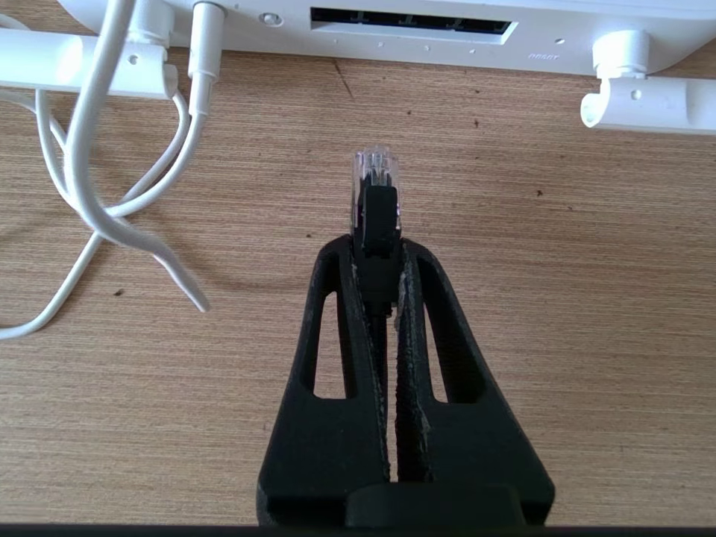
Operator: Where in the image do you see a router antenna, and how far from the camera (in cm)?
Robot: (697, 108), 14 centimeters
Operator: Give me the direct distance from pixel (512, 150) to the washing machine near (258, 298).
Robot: I can't answer that: there isn't a washing machine in the photo.
